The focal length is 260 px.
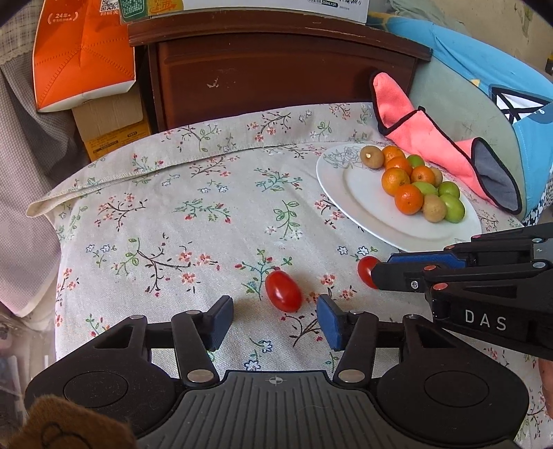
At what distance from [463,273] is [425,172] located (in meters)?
0.21

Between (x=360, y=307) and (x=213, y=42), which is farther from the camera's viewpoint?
(x=213, y=42)

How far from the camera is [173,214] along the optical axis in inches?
8.65

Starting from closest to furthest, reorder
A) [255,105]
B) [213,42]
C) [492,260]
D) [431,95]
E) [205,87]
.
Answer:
[492,260]
[213,42]
[205,87]
[255,105]
[431,95]

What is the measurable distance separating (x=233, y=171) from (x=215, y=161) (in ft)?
0.11

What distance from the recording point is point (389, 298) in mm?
179

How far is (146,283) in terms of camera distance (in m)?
0.17

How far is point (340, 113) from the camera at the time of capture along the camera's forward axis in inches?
13.48

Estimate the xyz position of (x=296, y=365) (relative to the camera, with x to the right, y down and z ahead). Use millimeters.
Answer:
(12, 78, 145)

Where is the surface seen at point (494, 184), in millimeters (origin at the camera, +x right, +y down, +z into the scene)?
(356, -90, 306)

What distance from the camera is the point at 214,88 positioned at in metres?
0.28

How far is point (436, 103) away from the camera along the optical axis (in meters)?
0.37

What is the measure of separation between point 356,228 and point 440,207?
0.10m

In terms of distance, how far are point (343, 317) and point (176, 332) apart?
0.07m

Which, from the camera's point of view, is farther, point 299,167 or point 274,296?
point 299,167

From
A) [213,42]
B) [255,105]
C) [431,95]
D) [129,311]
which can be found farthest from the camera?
[431,95]

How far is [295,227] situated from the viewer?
220 mm

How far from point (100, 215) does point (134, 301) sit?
11.5cm

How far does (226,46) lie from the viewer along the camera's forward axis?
9.35 inches

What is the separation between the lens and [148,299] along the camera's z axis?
0.546 feet

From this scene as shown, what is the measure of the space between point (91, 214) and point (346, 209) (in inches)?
9.85

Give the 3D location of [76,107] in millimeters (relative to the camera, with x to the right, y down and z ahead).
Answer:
(-326, -214, 281)

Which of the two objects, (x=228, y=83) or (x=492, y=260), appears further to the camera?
(x=228, y=83)
